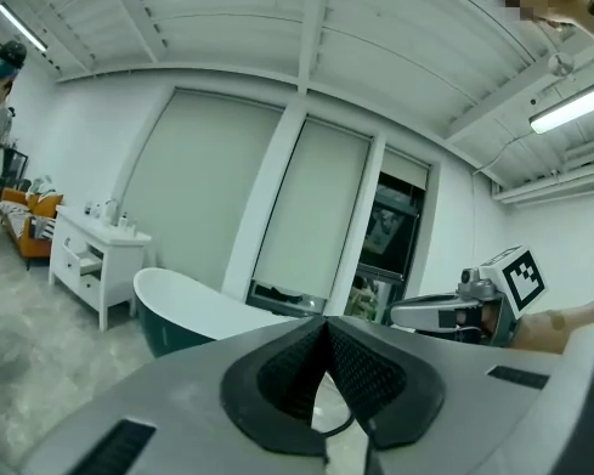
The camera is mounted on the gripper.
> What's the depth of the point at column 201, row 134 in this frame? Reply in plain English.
Maybe 178cm.
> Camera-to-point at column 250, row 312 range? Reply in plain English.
I'd estimate 146cm.
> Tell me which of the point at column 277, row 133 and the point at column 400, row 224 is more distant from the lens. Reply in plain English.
I'd go with the point at column 400, row 224.
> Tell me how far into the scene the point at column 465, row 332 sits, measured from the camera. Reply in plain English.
Its depth is about 15cm.
